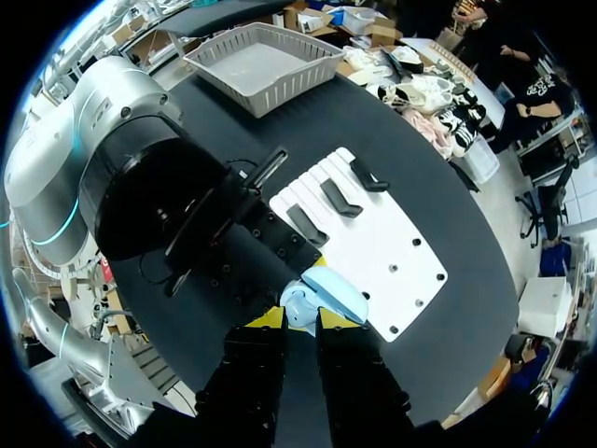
Question: Estimate the distance from the camera to the spot at (349, 278). Answer in centimeters.
Answer: About 27.8 centimetres.

Question: I need to know: is the spot at (380, 97) over 30 centimetres from the camera?
Answer: Yes.

Question: So how much further back is the spot at (294, 333) than the spot at (175, 268), then? Answer in centimeters.
Answer: About 16.5 centimetres.

Question: Which is the more faraway one, the spot at (225, 180) or the spot at (253, 123)?
Answer: The spot at (253, 123).

